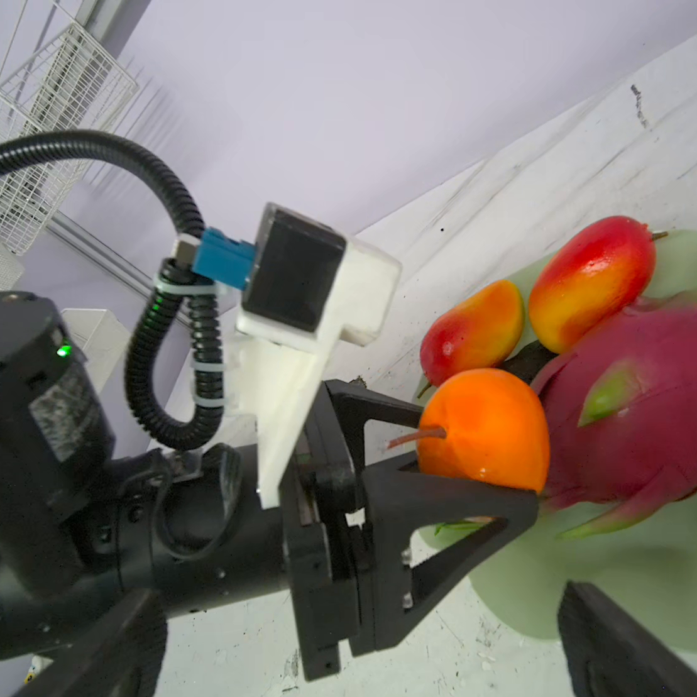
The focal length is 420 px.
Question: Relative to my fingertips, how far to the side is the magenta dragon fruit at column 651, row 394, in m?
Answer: Right 0.14 m.

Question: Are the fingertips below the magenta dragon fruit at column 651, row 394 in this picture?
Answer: Yes.

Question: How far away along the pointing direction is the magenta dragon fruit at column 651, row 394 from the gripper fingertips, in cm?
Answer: 10 cm.

